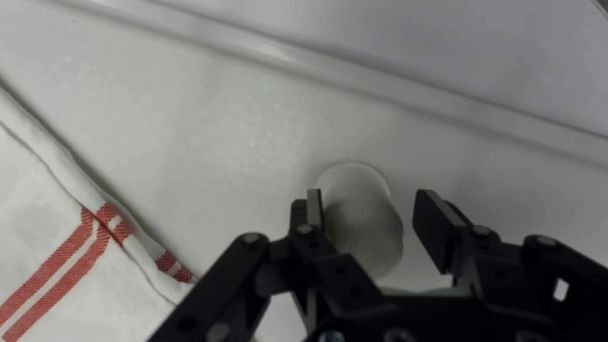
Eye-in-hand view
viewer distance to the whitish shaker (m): 0.143
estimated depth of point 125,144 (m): 0.213
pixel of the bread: no bread visible
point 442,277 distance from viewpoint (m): 0.220
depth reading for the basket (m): can't see any basket
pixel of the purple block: can't see any purple block
